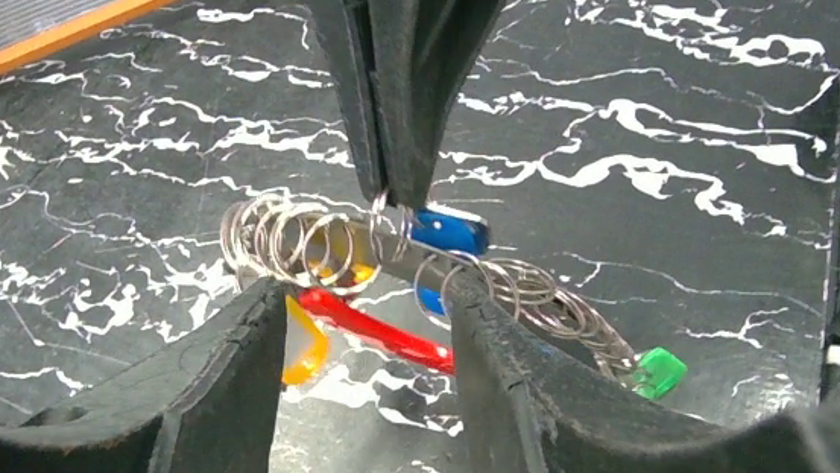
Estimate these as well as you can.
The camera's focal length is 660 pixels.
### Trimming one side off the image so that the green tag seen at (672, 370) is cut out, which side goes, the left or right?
right

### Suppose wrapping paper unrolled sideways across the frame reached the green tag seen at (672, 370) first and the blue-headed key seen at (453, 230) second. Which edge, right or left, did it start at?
right

